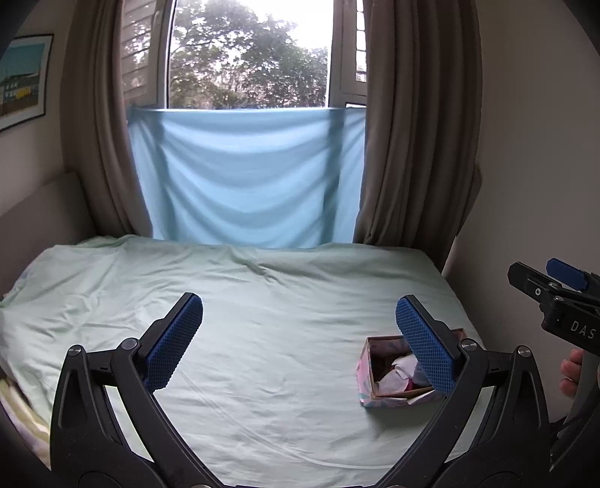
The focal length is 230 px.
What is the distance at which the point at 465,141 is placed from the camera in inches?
30.36

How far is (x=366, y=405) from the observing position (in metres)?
0.408

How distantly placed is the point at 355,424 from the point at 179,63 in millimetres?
1581

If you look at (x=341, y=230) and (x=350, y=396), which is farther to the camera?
(x=341, y=230)

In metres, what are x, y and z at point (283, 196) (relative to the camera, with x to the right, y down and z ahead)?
(-0.080, -0.179, 1.131)

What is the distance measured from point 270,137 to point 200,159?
1.199ft

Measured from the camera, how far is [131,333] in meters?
0.558

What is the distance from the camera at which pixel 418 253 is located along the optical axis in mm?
942

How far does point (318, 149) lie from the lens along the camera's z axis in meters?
1.023

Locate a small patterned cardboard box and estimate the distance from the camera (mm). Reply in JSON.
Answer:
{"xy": [363, 379], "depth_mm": 460}

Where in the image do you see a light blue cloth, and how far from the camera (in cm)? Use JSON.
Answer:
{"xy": [244, 176], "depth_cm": 107.8}

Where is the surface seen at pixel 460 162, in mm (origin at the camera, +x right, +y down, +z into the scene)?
(730, -319, 826)

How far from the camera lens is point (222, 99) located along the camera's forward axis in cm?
93.3

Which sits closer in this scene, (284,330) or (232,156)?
(284,330)

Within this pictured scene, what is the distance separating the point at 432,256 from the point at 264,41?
1.366m

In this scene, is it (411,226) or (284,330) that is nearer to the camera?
(284,330)

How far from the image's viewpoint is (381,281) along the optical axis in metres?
0.841

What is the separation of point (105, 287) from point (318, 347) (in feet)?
2.873

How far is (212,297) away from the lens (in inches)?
29.55
